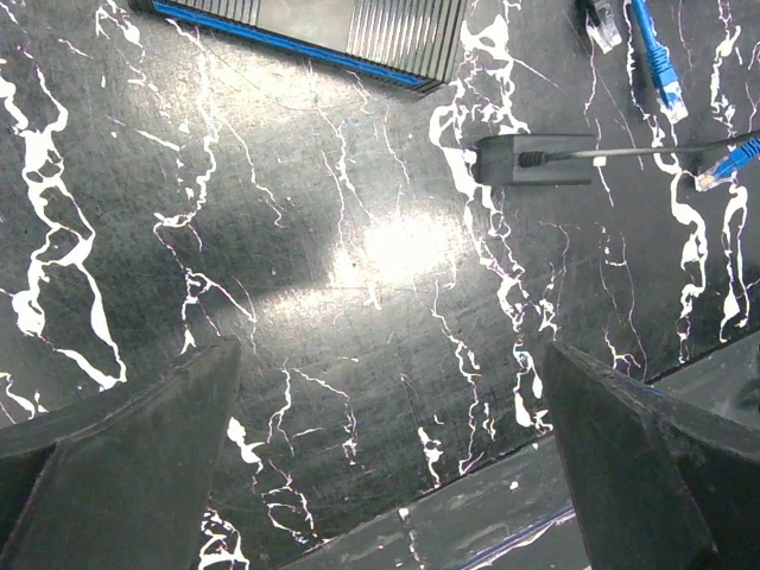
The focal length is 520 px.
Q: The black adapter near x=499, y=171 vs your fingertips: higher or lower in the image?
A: higher
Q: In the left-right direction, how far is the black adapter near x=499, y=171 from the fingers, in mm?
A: 57 to the right
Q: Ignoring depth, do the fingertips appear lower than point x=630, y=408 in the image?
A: no
